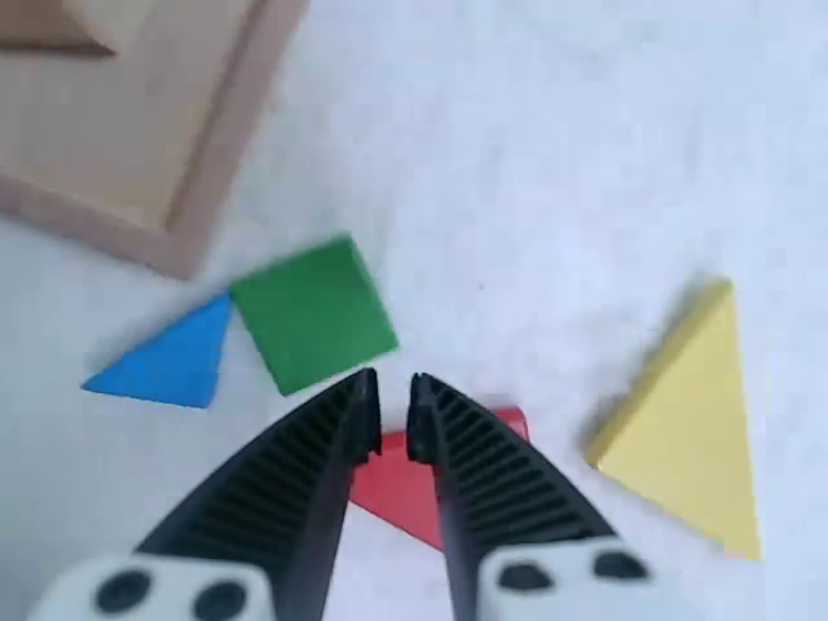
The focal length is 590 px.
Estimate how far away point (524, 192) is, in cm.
16.6
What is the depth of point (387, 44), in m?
0.157
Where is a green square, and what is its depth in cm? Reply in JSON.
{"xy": [313, 312], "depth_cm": 16.5}
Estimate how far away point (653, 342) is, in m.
0.176
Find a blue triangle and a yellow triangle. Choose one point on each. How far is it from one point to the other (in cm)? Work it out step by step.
Blue triangle: at (162, 364), depth: about 16.4 cm
Yellow triangle: at (686, 419), depth: about 17.2 cm
Offset across the image: about 15.0 cm
Depth offset = 17.2 - 16.4 = 0.8 cm
Distance = sqrt(offset across the image^2 + depth offset^2) = sqrt(15.0^2 + 0.8^2) = 15.0 cm
